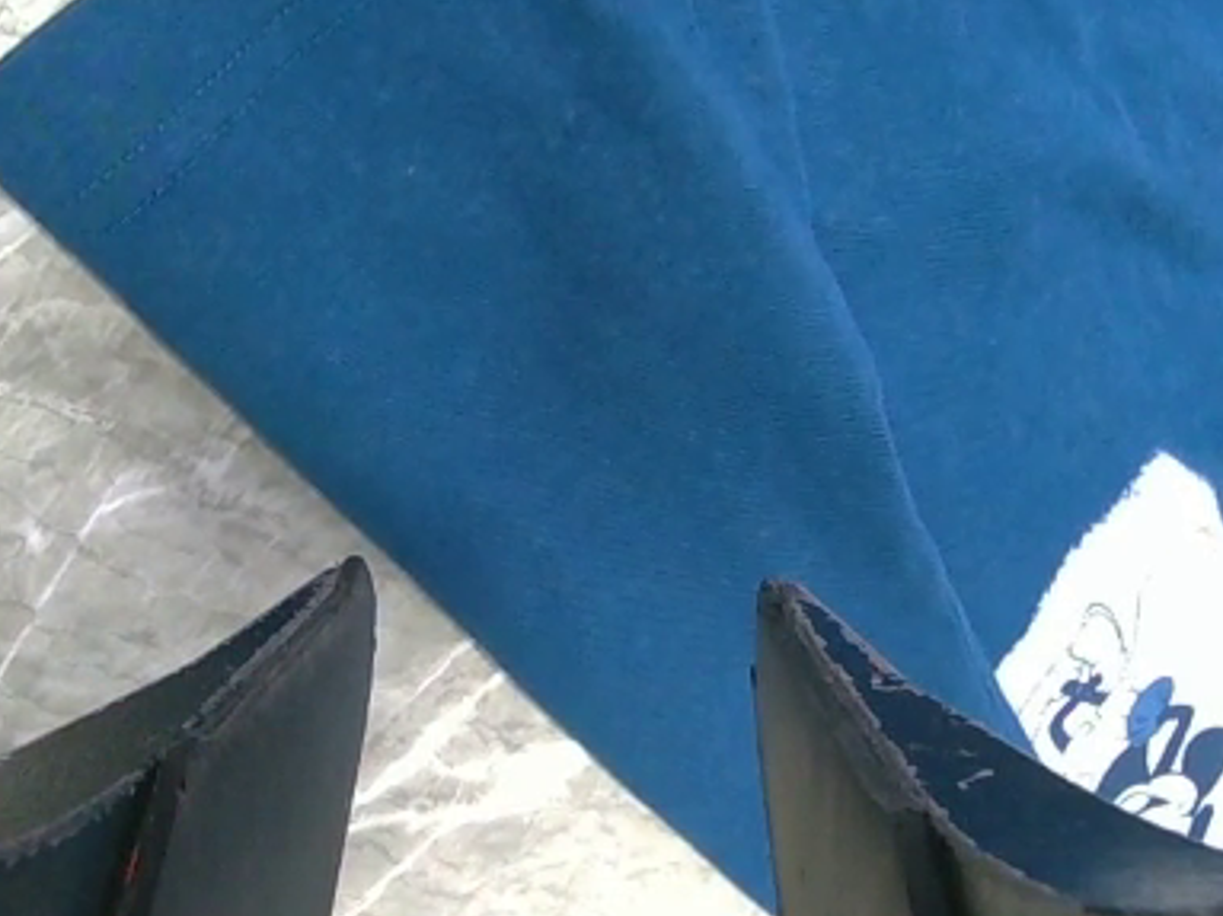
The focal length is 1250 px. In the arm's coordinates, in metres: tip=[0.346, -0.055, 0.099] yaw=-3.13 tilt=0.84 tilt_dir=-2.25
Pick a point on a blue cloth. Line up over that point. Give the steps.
Blue cloth: pixel (720, 135)
Where the gripper would land: (298, 446)
Offset right in the picture ≈ 0.087 m
Offset up in the picture ≈ 0.052 m
Picture right, in the arm's axes = (cos(yaw), sin(yaw)) = (cos(-3.13), sin(-3.13)) = (-1.000, -0.012)
Picture up, in the arm's axes = (-sin(yaw), cos(yaw)) = (0.012, -1.000)
Move = offset right · picture right + offset up · picture up = 0.087 · (-1.000, -0.012) + 0.052 · (0.012, -1.000) = (-0.086, -0.053) m
Target = tip + move = (0.346, -0.055) + (-0.086, -0.053) = (0.260, -0.108) m
Distance to move = √((-0.086)² + (-0.053)²) = 0.101 m
Already lined up (within 0.02 m)? 0.101 ≥ 0.02, so no
